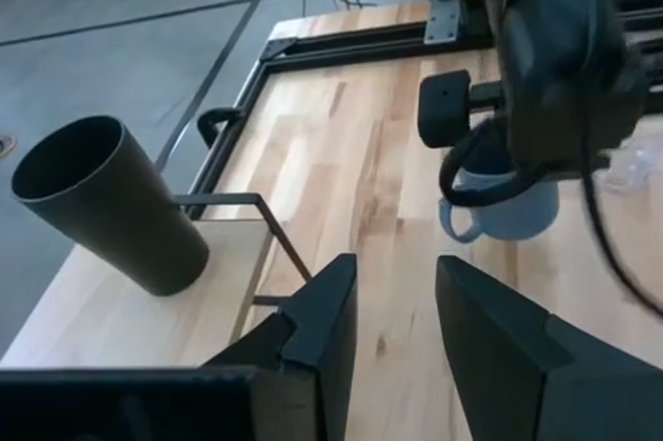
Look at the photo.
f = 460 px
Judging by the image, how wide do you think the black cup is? about 6.8 cm
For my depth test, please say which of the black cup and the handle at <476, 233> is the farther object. the handle
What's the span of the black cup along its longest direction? about 14.0 cm
